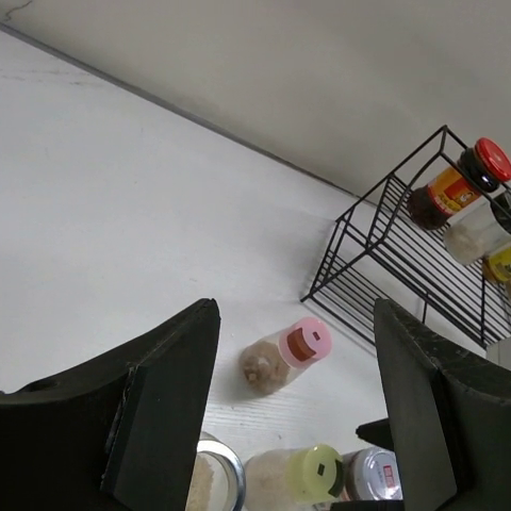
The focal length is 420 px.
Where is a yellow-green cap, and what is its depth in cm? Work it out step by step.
Location: (314, 474)
Endpoints: (288, 478), (342, 469)
Span in pixels = sqrt((342 - 288)^2 + (478 - 469)^2) = 55 px
Actual span: about 5.0 cm
Distance = focal length * actual span / span in pixels = 420 * 5.0 / 55 = 38.2 cm
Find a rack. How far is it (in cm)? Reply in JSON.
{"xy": [418, 254], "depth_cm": 82.8}
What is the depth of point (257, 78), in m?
0.617
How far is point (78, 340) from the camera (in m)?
0.398
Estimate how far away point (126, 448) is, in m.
0.076
